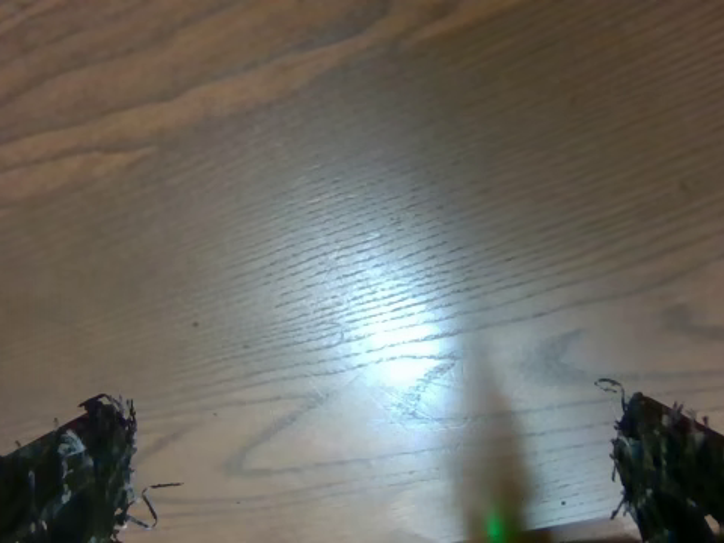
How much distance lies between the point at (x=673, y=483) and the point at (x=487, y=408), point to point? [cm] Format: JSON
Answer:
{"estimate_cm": 24.6}
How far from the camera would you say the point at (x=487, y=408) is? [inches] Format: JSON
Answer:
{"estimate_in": 12.5}
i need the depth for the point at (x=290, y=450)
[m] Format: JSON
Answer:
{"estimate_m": 0.348}
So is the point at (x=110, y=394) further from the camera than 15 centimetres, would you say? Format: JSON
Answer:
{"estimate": true}
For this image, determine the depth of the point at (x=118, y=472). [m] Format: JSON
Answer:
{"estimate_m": 0.092}
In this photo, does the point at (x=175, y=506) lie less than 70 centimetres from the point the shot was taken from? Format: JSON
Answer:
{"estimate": true}
